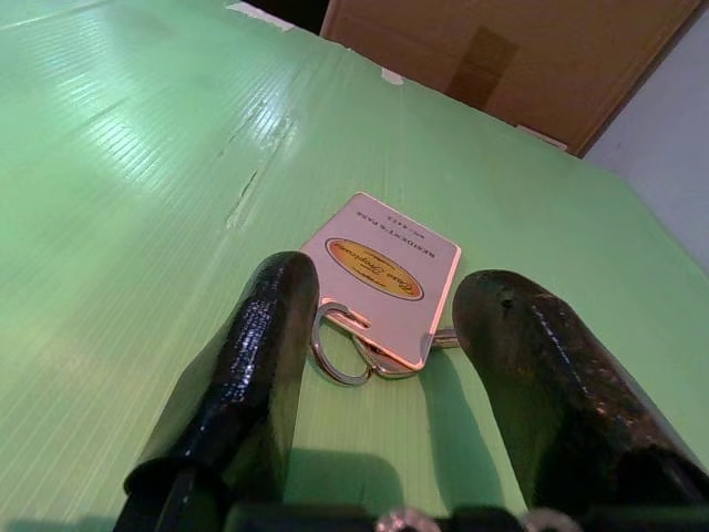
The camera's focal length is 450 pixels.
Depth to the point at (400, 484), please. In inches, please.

4.3 inches

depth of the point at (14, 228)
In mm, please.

122 millimetres

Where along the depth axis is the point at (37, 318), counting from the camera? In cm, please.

10.5 centimetres

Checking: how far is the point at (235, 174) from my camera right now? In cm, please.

18.9 centimetres

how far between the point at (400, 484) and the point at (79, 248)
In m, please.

0.107 metres

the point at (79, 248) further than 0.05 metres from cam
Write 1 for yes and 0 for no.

1

